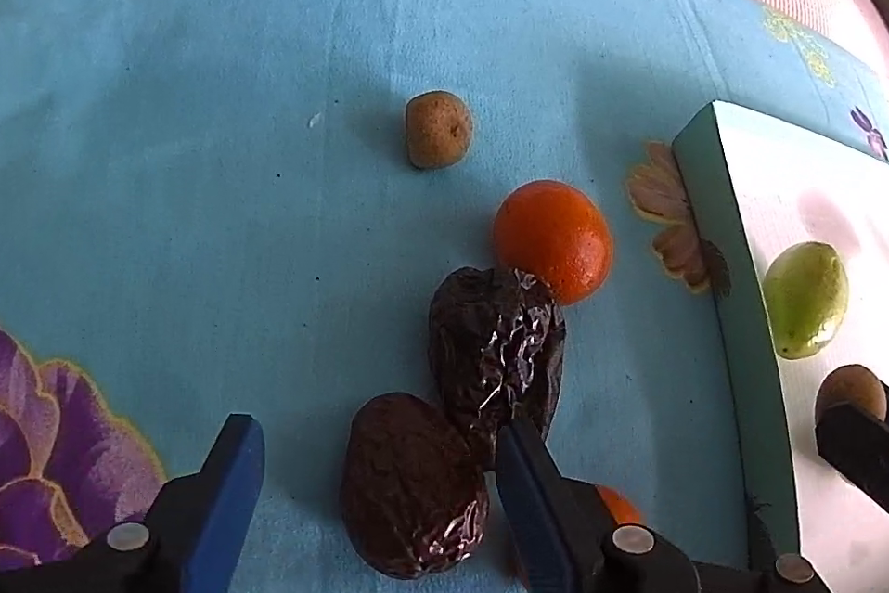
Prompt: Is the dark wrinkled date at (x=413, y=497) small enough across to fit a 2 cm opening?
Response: no

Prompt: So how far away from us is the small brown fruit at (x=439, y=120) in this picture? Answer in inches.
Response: It's roughly 7.0 in from the lens.

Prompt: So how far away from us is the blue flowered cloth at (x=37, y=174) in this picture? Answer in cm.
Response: The depth is 15.8 cm.

